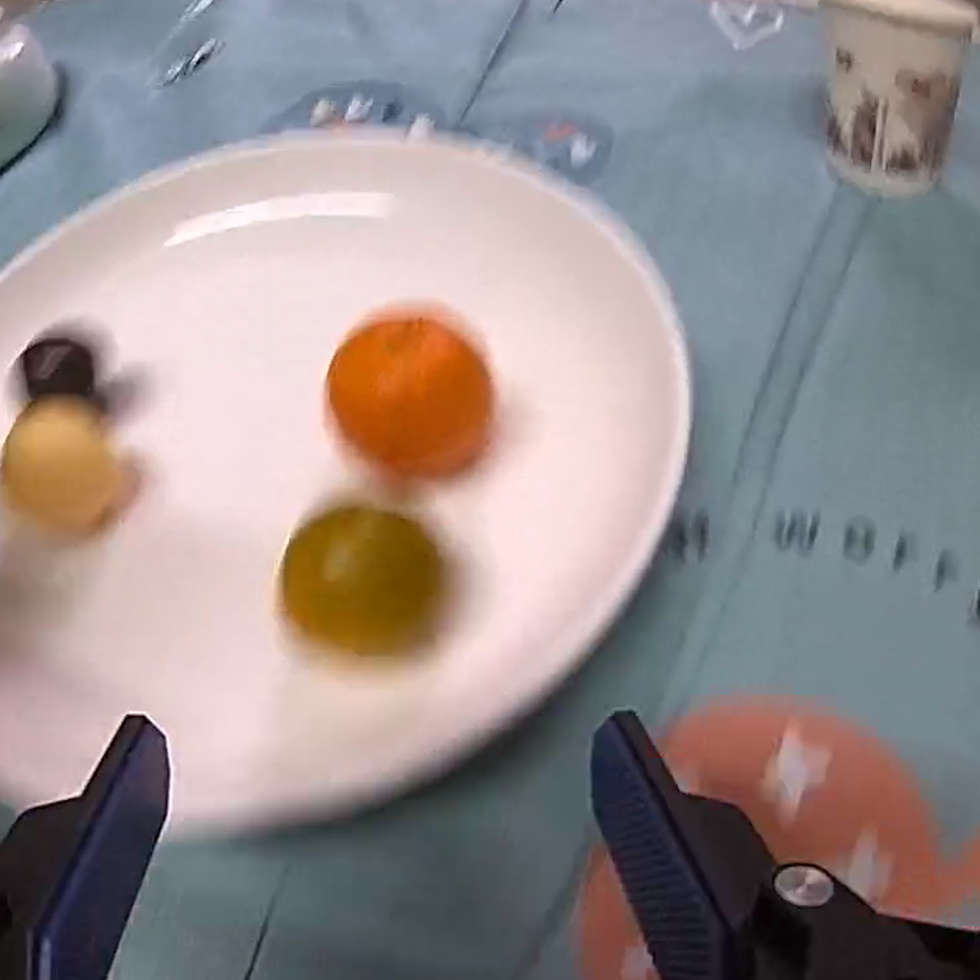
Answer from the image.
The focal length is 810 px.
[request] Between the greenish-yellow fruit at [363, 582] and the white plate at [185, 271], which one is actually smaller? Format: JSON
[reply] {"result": "greenish-yellow fruit"}
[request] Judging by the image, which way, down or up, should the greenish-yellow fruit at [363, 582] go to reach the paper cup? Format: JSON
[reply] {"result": "up"}
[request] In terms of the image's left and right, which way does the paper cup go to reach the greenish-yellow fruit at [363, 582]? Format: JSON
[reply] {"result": "left"}
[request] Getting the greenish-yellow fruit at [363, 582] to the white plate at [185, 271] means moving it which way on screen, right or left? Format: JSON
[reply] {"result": "left"}
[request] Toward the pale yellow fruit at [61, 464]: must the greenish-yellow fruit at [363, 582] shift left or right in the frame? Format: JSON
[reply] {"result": "left"}
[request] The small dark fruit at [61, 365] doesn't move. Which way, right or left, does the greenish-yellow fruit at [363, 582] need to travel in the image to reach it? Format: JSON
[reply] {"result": "left"}
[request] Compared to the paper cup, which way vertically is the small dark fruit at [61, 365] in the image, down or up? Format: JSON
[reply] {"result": "down"}
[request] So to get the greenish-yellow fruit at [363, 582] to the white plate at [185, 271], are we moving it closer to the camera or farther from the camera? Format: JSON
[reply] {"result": "farther"}
